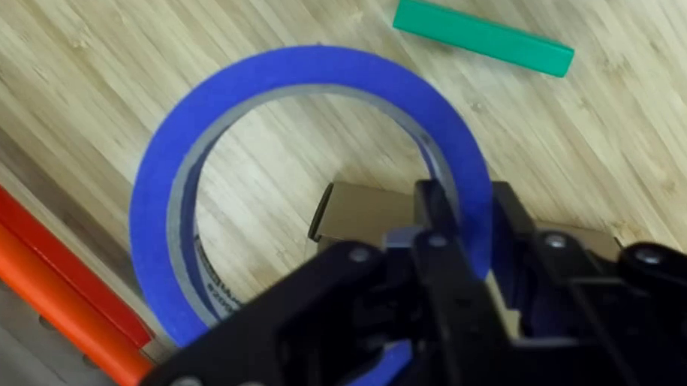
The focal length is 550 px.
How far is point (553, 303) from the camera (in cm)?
10.9
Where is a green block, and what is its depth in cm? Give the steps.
Location: (426, 19)
Opposite edges: (396, 10), (570, 63)
Size in pixels = √((570 - 396)² + (63 - 10)²) = 182 px
True size ≈ 9.0 cm
Distance from the camera = focal length × true size / size in pixels = 550 × 9.0 / 182 = 27.2 cm
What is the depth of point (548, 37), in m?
0.30
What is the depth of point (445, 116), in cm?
15.5
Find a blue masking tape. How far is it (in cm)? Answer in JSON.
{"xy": [190, 297], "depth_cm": 15.2}
